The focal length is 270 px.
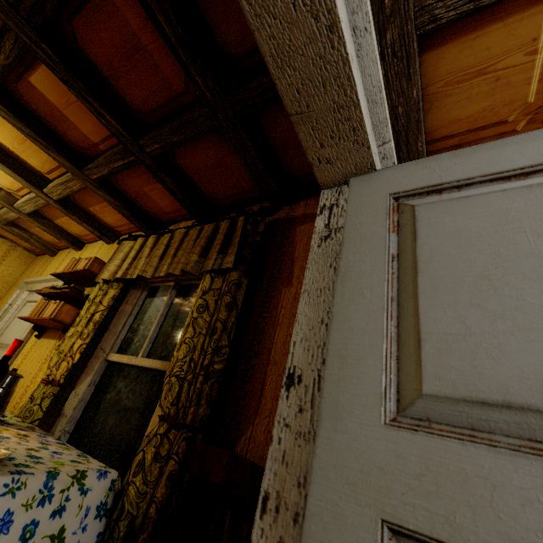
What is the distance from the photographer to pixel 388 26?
117 cm

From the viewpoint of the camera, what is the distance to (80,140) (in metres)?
2.31

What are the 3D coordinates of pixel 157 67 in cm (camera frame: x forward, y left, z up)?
(166, 70, 125)

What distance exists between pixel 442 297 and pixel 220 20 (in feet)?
5.52

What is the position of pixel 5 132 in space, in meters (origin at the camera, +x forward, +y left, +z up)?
(2.45, 2.40, 1.25)

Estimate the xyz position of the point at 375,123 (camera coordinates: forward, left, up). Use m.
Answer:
(0.98, -0.37, 0.53)

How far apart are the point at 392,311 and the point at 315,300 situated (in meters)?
0.23

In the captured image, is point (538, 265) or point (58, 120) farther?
point (58, 120)

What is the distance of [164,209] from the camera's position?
2.85 m

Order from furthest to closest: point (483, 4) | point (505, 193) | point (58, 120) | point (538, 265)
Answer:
point (58, 120) > point (483, 4) > point (505, 193) > point (538, 265)

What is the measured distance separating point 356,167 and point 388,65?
0.69m

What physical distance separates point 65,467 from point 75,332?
1459mm

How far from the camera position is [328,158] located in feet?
3.31

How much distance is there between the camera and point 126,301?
2.52 metres

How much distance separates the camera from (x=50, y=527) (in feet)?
3.46

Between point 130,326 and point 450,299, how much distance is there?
8.14 ft

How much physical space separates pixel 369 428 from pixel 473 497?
183mm

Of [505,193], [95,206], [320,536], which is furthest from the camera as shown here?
[95,206]

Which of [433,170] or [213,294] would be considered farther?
[213,294]

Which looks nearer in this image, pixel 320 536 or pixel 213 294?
pixel 320 536

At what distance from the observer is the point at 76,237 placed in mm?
3896

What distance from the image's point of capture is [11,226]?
13.0ft

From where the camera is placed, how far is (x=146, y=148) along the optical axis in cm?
207
